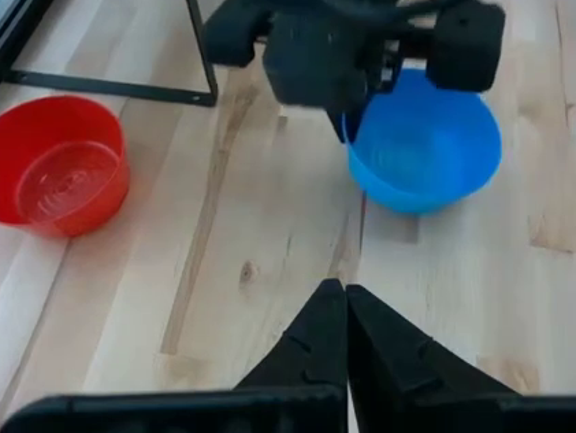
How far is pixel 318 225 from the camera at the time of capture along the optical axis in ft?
1.182

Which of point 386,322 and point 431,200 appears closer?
point 386,322

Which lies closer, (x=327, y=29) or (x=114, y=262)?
(x=327, y=29)

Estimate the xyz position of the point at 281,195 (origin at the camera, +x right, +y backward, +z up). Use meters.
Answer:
(-0.005, -0.375, 0.018)

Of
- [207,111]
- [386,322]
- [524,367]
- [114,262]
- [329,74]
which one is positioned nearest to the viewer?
[386,322]

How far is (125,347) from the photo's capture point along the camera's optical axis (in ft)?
1.050

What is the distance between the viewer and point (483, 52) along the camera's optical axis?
24.1 cm

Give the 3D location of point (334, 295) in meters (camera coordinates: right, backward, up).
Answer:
(0.010, -0.096, -0.017)

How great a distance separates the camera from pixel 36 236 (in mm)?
365

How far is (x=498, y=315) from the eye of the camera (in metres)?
0.319

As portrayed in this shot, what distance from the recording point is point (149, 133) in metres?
0.412

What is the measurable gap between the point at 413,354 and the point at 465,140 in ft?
1.067

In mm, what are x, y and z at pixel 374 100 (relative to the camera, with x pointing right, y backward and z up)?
(74, -378, 99)

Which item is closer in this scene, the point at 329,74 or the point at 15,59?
the point at 329,74

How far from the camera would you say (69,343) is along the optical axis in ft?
1.059

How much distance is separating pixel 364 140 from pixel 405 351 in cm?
32.6

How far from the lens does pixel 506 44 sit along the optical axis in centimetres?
45.3

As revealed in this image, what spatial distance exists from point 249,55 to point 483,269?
23.4 centimetres

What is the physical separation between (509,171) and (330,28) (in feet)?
0.782

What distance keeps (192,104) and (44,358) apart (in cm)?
24.7

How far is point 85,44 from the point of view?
47.4cm

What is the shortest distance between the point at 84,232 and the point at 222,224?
10.9 cm

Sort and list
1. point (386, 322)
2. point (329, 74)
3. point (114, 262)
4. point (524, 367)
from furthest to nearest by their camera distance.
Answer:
point (114, 262)
point (524, 367)
point (329, 74)
point (386, 322)
